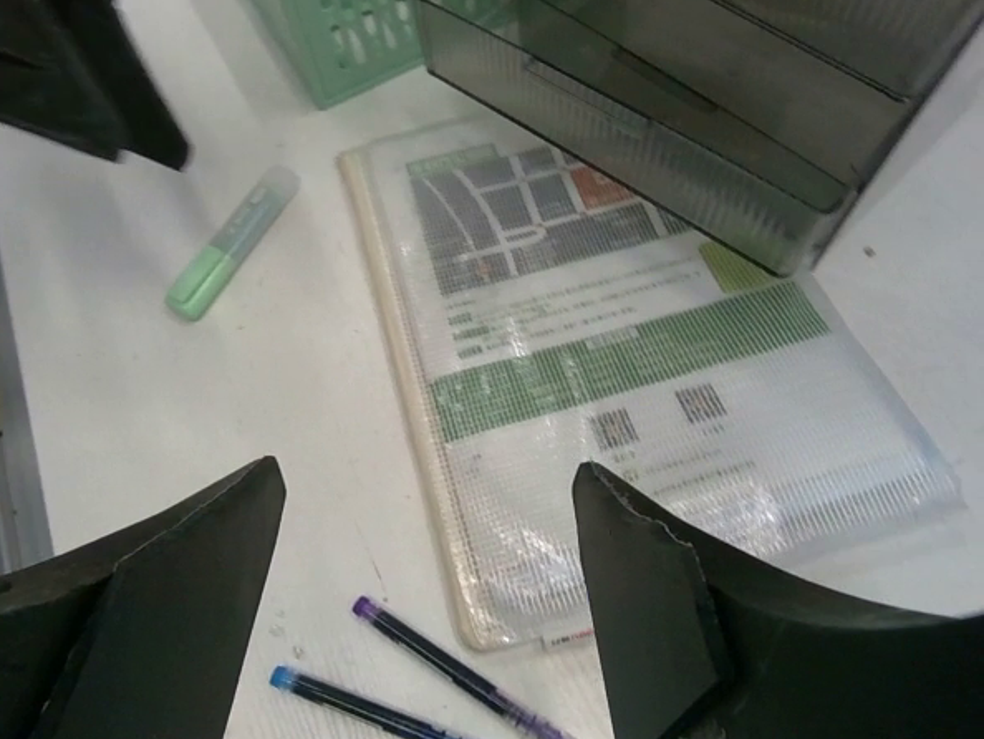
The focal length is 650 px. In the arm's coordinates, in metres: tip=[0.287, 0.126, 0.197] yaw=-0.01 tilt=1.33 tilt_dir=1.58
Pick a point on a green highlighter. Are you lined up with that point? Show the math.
Green highlighter: pixel (216, 264)
Where the gripper would land if it went straight down: (467, 598)
Offset right in the image: about -0.153 m
Offset up in the image: about 0.197 m
Image right, in the arm's axes = (cos(yaw), sin(yaw)) = (cos(-0.01), sin(-0.01)) = (1.000, -0.010)
Image up, in the arm's axes = (-sin(yaw), cos(yaw)) = (0.010, 1.000)
Move = offset right * image right + offset up * image up = -0.153 * (1.000, -0.010) + 0.197 * (0.010, 1.000) = (-0.151, 0.199) m
New position = tip + move = (0.287, 0.126) + (-0.151, 0.199) = (0.136, 0.325) m
Distance to move = sqrt((-0.151)^2 + 0.199^2) = 0.250 m
Lined up (within 0.02 m)? 0.250 >= 0.02, so no
